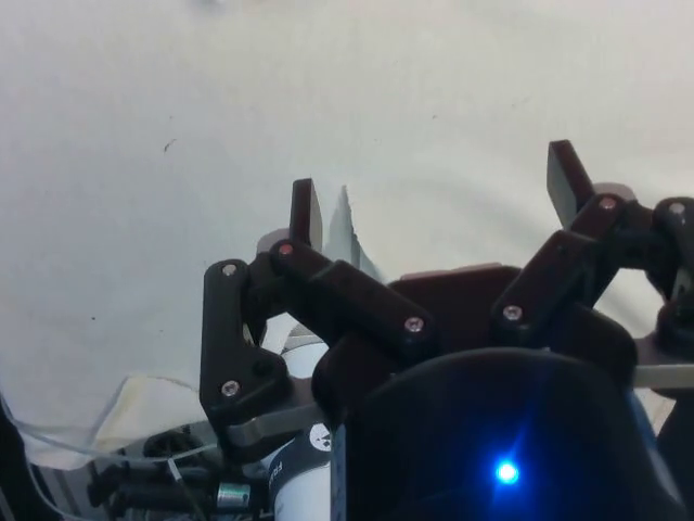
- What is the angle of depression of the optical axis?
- Roughly 53 deg
